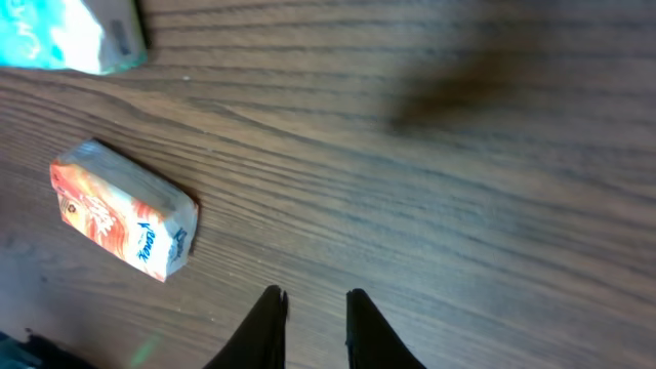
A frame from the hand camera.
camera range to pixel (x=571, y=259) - 116 millimetres
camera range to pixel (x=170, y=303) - 247 millimetres
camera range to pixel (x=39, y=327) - 412 millimetres
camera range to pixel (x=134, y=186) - 166 millimetres
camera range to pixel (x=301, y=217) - 155 millimetres
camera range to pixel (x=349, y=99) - 119 millimetres
